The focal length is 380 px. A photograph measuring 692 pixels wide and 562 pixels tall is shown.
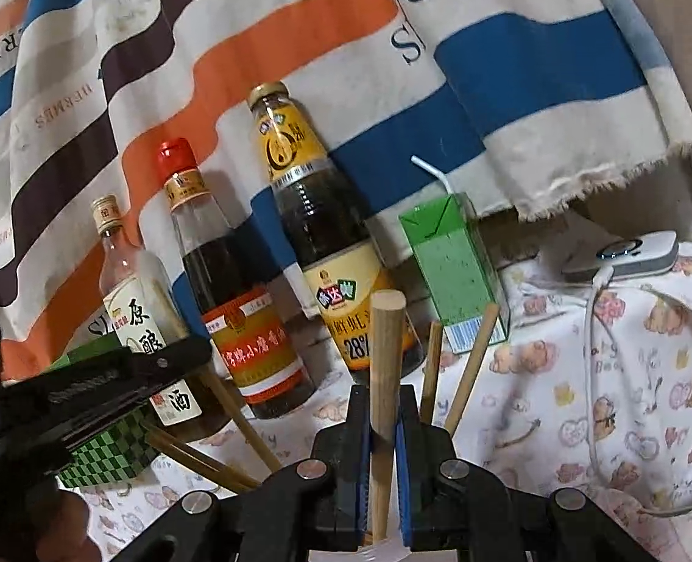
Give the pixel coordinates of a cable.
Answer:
(591, 345)

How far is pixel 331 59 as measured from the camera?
27.5cm

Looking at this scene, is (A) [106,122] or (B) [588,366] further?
(A) [106,122]

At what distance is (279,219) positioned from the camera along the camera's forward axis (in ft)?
0.97

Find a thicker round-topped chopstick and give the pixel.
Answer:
(387, 340)

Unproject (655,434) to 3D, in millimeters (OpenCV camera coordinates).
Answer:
(225, 112, 187)

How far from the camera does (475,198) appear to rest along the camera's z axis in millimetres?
283

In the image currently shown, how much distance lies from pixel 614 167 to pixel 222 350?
0.31m

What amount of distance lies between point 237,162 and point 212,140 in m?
0.07

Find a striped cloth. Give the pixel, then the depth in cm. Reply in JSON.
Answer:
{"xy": [259, 10], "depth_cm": 26.2}

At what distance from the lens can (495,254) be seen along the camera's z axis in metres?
0.35

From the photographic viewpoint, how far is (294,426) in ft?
0.87

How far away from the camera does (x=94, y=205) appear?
31.0 cm

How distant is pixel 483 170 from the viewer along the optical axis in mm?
273

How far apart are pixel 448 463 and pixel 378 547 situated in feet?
0.43

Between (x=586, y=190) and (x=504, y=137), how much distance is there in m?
0.06

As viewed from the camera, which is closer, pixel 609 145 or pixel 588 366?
pixel 609 145

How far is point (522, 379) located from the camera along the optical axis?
225 mm

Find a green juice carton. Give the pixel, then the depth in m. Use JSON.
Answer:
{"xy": [454, 277], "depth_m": 0.240}

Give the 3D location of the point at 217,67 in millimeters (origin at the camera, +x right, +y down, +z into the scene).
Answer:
(-115, -184, 273)

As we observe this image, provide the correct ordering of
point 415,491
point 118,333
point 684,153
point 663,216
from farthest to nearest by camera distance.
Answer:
point 118,333
point 663,216
point 684,153
point 415,491
